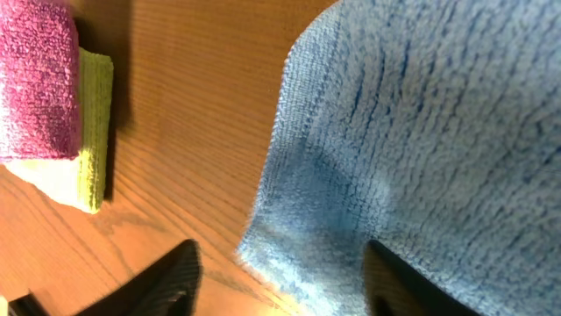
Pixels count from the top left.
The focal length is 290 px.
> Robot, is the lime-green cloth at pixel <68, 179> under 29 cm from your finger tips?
Yes
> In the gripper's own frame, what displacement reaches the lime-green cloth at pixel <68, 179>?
17.0 cm to the left, 4.0 cm down, 12.6 cm forward
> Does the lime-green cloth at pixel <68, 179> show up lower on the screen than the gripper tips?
No
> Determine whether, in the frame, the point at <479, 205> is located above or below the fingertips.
Above
